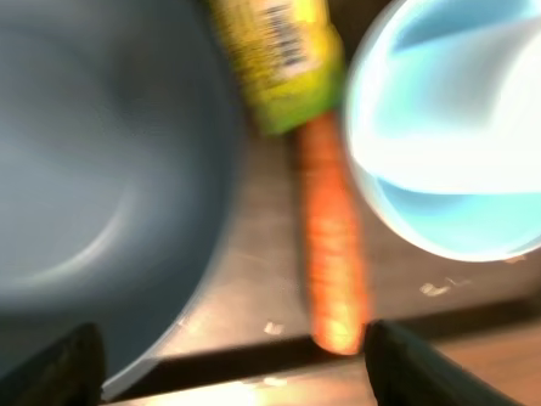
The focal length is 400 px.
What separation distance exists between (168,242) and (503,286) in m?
0.196

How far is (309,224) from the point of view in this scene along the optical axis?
18.9cm

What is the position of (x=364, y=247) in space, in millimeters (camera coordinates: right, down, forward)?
(50, 24, 218)

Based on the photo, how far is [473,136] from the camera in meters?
0.146

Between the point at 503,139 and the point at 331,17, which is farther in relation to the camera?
the point at 331,17

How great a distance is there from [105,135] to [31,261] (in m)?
0.069

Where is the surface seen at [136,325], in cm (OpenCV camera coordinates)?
(-5.7, 5.2, 16.2)

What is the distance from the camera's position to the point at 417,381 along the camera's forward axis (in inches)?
2.73

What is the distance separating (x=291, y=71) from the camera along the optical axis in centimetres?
16.6

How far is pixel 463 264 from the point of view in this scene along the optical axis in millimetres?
233

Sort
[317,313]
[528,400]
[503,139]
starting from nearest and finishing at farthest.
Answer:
[503,139], [317,313], [528,400]

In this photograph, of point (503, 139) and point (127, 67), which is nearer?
point (503, 139)

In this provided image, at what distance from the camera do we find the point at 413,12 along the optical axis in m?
0.162

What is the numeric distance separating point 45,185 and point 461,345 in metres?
0.244

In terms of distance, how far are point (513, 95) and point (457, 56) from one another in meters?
0.033

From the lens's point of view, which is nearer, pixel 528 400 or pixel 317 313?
pixel 317 313

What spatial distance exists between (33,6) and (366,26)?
15.3cm

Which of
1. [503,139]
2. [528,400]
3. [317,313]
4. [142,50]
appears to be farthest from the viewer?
[528,400]

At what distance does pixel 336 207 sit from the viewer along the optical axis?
188 mm

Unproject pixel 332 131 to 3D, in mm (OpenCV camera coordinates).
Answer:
(28, -33, 188)

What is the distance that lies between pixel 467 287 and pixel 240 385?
0.140 m

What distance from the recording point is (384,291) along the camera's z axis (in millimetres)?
225

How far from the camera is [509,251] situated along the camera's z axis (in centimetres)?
18.0
